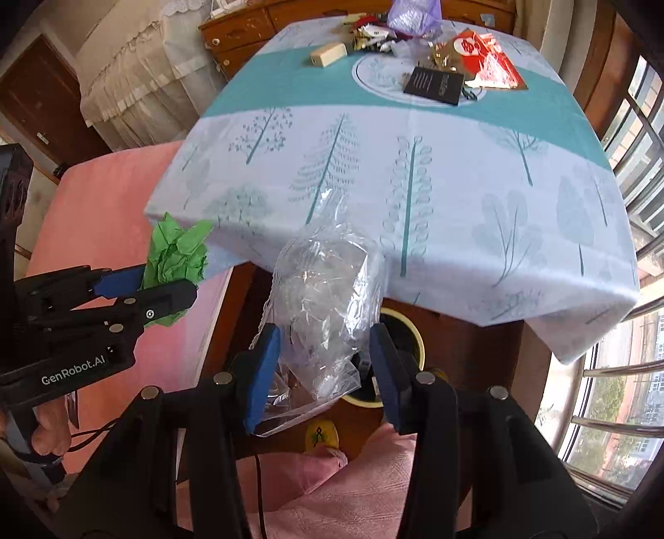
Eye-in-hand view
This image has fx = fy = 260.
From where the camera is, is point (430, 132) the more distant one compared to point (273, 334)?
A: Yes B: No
A
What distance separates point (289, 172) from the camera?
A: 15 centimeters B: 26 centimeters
B
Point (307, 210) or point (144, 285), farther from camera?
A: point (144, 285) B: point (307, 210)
B
